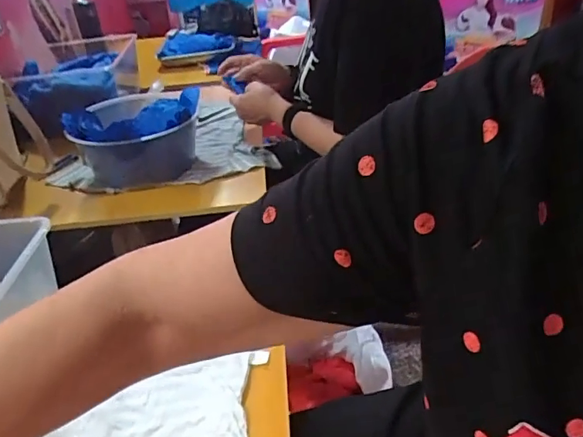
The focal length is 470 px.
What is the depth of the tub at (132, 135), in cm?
85.1
